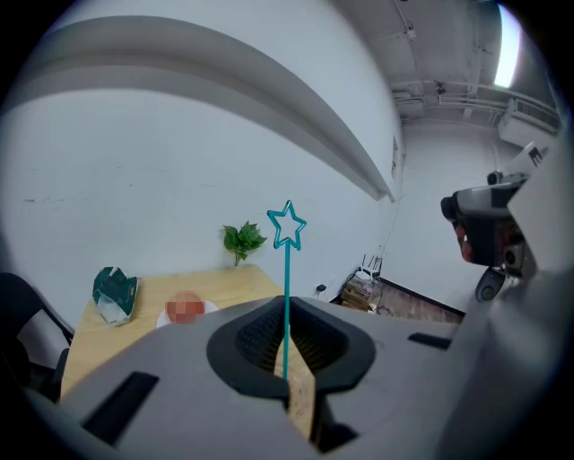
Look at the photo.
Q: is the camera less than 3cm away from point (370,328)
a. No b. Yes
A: a. No
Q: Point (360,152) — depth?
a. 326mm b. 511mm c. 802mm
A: c. 802mm
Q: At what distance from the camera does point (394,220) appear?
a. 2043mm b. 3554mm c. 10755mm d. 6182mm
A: a. 2043mm
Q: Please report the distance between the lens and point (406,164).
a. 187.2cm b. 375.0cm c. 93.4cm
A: a. 187.2cm
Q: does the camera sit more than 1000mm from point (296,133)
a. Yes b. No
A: b. No
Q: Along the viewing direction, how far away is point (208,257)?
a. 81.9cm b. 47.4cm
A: b. 47.4cm
